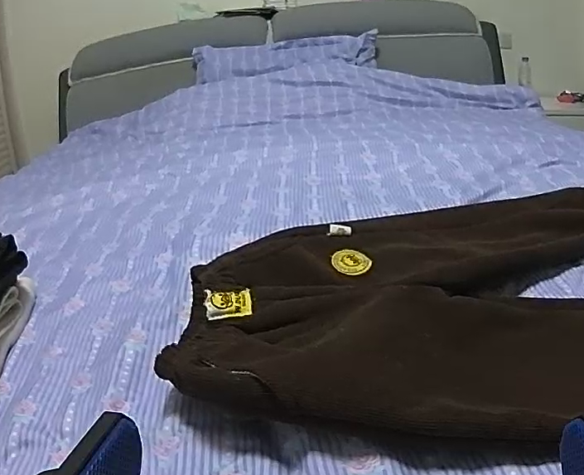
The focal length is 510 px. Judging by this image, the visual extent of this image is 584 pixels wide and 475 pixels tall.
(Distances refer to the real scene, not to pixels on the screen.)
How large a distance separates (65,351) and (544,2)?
239.1cm

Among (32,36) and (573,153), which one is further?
(32,36)

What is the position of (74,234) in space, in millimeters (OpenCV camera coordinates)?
(-341, -9, 751)

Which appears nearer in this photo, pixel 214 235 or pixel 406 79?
pixel 214 235

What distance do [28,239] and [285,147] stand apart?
21.47 inches

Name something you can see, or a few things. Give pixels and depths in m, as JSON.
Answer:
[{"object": "nightstand", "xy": [581, 115], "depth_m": 1.942}]

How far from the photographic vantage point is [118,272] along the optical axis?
1.989 feet

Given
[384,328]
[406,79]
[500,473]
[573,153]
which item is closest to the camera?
[500,473]

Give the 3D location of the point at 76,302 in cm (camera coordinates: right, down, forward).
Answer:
(-24.9, 7.0, 55.0)

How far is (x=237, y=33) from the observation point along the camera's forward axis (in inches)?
76.28

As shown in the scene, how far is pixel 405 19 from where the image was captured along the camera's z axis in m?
1.891

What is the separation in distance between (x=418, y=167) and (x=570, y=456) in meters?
0.795

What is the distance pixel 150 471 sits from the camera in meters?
0.326

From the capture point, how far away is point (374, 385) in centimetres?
33.0

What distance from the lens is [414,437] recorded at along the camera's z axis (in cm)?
32.9

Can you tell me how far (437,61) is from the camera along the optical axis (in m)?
1.847

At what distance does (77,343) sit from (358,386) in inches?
11.78

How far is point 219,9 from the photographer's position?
6.835 feet
